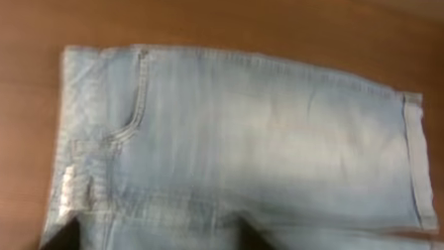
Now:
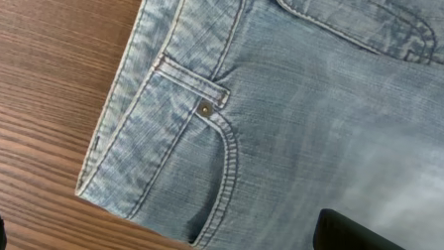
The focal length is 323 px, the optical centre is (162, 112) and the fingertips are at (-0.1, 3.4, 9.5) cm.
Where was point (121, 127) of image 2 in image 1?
out of view
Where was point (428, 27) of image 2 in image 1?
[222, 202]
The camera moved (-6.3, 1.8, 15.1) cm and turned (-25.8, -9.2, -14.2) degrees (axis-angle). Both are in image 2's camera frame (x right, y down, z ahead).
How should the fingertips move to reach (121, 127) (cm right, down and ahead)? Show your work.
Same point in image 1: out of view, so can't triangulate
Depth ~ 21.5 cm
Right of the camera = (x - centre x) * depth / focal length = (121 - 162) * 21.5 / 323 = -2.7 cm
Down from the camera = (y - centre y) * depth / focal length = (127 - 112) * 21.5 / 323 = 1.0 cm
Offset = (right, down, depth) - fingertips = (-2.7, 1.0, 21.5) - (-0.1, 3.4, 9.5) = (-2.6, -2.4, 12.0) cm
Between the fingers? no
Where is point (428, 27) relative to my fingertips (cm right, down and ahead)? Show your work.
Same point in image 1: (222, 202)
Lens distortion: small
Without the rotation = (222, 202) rotated by (25.8, 9.2, 14.2) degrees = (269, 74)
Parallax in x = 269 - 428 = -159 px
Pixels from centre = 269 - 162 = 107 px
Depth = (focal length * move right - pixels from centre * move ahead) / parallax = (323 * (-6.3) - 107 * 15.1) / (-159) = (-2034.9 - 1615.7) / (-159) = -3650.6 / (-159) = 23.0 cm
Right of the camera ~ 19.3 cm
Down from the camera ~ -6.1 cm
Offset = (right, down, depth) - fingertips = (19.3, -6.1, 23.0) - (-0.1, 3.4, 9.5) = (19.4, -9.5, 13.5) cm
Between the fingers? no
